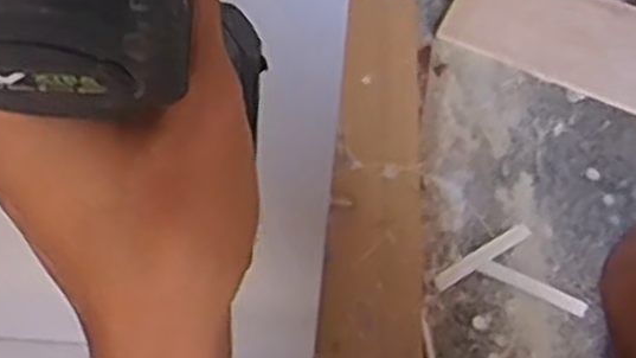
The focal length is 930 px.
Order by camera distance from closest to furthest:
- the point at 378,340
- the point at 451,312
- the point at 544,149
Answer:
the point at 378,340, the point at 451,312, the point at 544,149

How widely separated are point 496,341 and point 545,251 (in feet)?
0.400

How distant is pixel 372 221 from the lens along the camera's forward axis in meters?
0.987

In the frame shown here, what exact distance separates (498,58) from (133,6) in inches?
40.62

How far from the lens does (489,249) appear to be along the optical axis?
1044 mm

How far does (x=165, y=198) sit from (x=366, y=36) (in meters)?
0.865

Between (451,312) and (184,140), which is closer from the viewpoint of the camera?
(184,140)

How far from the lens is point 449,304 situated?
39.92 inches

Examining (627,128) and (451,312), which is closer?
(451,312)

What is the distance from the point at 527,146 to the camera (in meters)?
1.117

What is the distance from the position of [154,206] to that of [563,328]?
849mm

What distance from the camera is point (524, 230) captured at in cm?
106.4

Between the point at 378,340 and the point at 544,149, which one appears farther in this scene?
the point at 544,149

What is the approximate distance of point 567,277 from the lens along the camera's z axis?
40.86 inches

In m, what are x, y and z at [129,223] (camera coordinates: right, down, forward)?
(-0.047, 0.011, 0.231)

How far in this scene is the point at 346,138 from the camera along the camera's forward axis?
3.468 ft

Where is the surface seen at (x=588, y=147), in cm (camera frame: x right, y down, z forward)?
(32.0, -3.8, 112.3)

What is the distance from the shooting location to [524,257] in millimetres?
1044

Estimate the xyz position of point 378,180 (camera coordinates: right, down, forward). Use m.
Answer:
(0.065, 0.002, 1.017)

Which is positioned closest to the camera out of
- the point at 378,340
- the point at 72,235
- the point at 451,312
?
the point at 72,235

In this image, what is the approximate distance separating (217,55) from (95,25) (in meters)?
0.070

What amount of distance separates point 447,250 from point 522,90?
257 millimetres

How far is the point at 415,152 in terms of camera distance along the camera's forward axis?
42.85 inches
